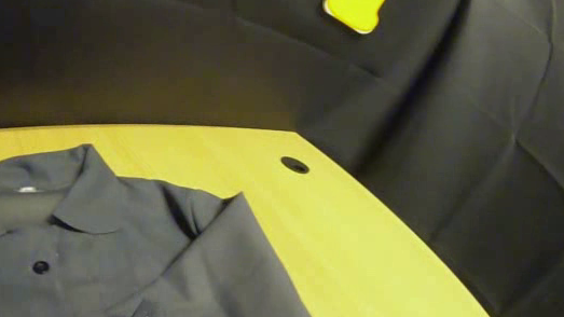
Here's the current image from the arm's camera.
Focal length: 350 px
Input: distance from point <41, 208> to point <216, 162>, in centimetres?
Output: About 27.3 cm.
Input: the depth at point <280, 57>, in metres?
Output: About 0.539 m.
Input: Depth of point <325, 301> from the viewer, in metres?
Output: About 0.323 m.
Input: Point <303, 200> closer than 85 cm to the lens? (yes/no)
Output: Yes.
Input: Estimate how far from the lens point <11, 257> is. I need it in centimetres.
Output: About 18.8 cm.
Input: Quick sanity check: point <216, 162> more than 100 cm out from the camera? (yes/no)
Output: No.
